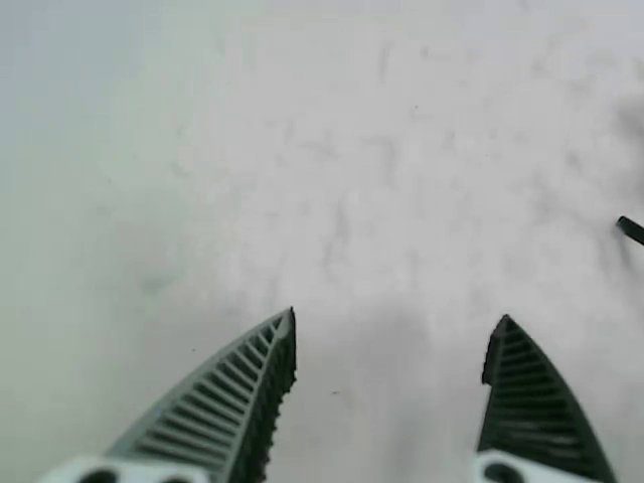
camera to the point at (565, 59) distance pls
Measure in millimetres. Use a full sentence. The distance from the camera to the point at (565, 59) is 166 mm.
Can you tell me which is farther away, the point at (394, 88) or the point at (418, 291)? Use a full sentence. Given the point at (394, 88) and the point at (418, 291), the farther one from the lens is the point at (394, 88).
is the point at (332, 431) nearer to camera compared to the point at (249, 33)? yes
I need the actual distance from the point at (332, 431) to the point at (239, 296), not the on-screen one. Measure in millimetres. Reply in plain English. Straight-line distance, the point at (332, 431) to the point at (239, 296): 55 mm.
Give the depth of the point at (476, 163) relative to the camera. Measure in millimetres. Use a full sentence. The point at (476, 163) is at a depth of 162 mm.
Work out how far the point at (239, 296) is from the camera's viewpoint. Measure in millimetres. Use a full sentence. The point at (239, 296) sits 165 mm from the camera.
